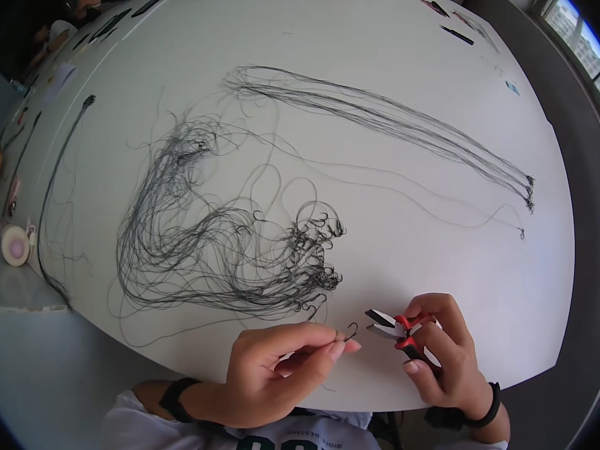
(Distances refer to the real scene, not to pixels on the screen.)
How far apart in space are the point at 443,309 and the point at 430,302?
13 millimetres

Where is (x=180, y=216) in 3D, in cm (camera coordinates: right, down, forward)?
(-12.9, -1.0, 22.5)

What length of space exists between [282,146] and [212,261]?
5.57 inches

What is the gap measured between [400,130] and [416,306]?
201 millimetres

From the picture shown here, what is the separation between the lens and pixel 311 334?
5.23 inches

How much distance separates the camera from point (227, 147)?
9.42 inches

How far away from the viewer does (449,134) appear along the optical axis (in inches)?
9.76

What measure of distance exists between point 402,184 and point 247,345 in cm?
21.4

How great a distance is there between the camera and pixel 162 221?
226 millimetres

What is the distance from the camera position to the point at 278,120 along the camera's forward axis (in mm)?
246

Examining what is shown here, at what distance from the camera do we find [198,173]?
0.233 meters

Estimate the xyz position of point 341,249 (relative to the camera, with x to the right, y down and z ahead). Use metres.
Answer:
(0.040, 0.024, 0.220)

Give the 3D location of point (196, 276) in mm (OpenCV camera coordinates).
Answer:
(-106, 53, 215)

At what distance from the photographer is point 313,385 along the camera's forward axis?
0.377ft

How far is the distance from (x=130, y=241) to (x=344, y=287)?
0.249 metres

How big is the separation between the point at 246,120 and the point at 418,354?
294 millimetres

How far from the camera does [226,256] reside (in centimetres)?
21.9

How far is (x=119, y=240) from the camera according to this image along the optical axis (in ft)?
0.721
